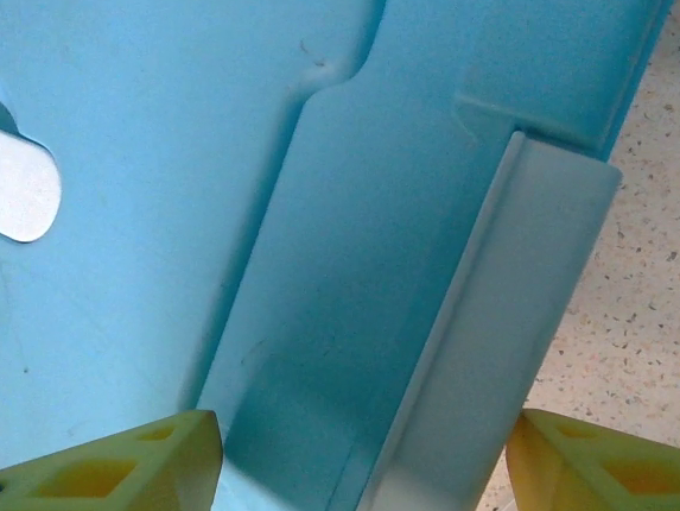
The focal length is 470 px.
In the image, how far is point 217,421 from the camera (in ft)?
0.31

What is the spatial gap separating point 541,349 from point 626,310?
0.19 meters

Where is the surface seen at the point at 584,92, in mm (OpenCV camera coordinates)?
(36, -24, 67)

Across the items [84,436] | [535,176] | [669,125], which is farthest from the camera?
[669,125]

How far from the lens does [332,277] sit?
8.5 cm

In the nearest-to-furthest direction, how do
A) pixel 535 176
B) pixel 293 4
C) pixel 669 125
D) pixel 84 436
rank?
pixel 535 176 < pixel 293 4 < pixel 84 436 < pixel 669 125

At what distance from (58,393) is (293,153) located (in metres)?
0.08

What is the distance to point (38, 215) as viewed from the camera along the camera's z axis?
0.376 ft

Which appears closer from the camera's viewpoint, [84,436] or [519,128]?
[519,128]

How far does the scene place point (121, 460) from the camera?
0.233 ft

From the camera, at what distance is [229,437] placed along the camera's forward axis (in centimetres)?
9.6

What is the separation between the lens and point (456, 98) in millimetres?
75

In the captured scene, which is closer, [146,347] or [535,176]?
[535,176]

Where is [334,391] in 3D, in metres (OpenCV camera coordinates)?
(-0.001, 0.025, 0.085)

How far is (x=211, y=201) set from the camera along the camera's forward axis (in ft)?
0.32

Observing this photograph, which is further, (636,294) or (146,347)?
(636,294)

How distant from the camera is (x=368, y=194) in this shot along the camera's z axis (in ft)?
0.27

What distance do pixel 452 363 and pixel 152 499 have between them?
1.91 inches

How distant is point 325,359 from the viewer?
86mm

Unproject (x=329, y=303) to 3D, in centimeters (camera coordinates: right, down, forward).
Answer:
(-0.2, 0.9, 8.6)

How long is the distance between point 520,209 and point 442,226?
1.3cm

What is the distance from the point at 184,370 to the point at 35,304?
4.6cm
